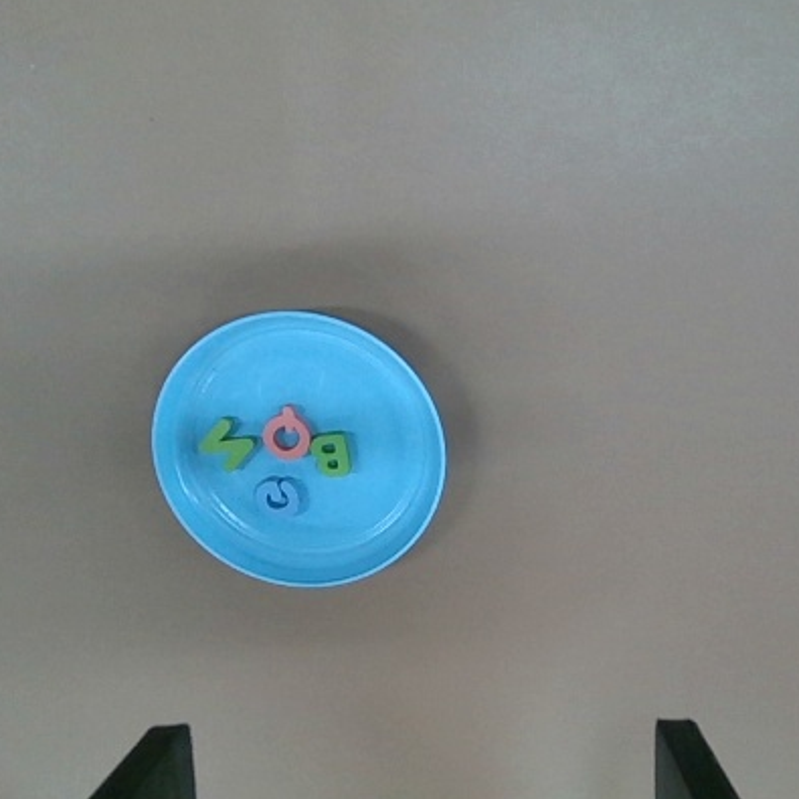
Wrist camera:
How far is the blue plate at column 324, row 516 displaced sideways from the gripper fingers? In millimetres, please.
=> left by 94 mm
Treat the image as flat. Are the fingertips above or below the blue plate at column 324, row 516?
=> below
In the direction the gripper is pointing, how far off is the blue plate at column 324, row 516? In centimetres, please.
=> 40.1 cm
